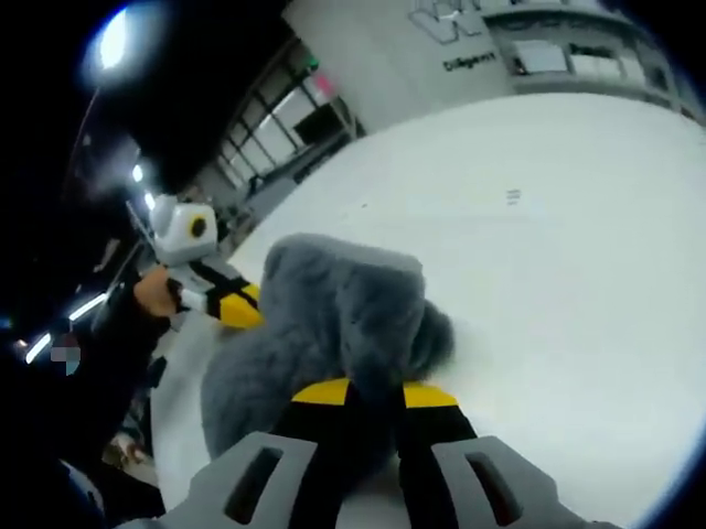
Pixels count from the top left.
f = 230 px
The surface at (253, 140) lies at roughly 392.4 cm from the camera.
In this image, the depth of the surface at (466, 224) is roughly 19.7 cm.
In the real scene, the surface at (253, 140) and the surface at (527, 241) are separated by 541.4 cm, point to point.
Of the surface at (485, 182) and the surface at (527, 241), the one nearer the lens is the surface at (527, 241).
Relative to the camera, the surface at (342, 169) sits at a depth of 60.3 cm.
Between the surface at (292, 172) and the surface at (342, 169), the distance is 157.8 cm.
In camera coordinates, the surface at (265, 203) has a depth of 229.0 cm.
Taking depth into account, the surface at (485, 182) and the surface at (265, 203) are 252.1 cm apart.
